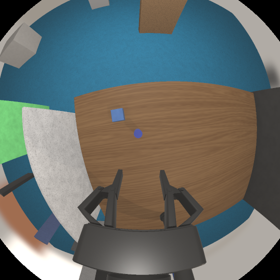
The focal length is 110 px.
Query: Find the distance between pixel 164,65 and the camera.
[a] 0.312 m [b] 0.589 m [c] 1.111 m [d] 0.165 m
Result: [c]
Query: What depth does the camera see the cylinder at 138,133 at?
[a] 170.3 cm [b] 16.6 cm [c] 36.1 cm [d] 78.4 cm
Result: [c]
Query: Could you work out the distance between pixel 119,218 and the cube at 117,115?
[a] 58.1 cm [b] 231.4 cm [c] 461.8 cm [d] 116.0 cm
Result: [a]
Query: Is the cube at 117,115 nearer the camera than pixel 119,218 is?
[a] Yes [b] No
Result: [a]
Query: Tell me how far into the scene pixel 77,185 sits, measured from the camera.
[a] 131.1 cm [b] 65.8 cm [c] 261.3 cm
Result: [b]
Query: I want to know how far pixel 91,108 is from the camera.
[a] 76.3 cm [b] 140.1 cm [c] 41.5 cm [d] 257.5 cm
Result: [c]
